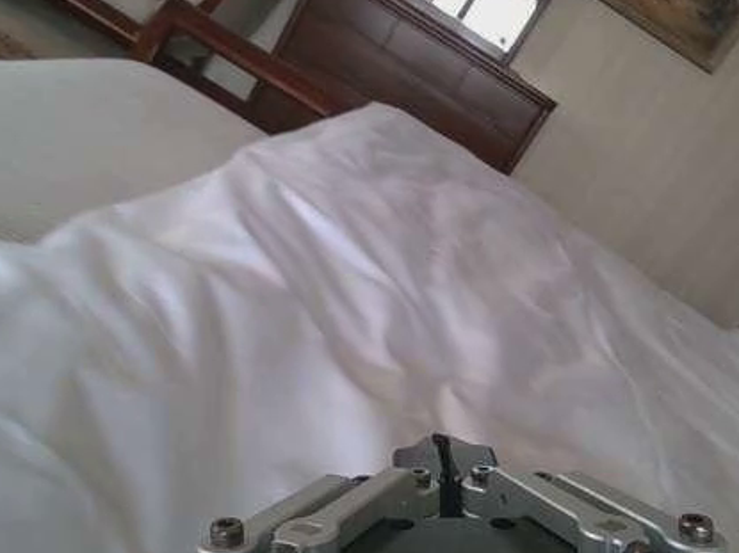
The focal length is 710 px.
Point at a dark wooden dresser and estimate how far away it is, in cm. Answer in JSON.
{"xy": [358, 40], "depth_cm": 294.3}
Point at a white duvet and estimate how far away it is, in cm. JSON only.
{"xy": [47, 411], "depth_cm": 20.9}
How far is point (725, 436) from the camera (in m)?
0.70
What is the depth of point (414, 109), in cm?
303.0
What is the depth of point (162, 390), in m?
0.26
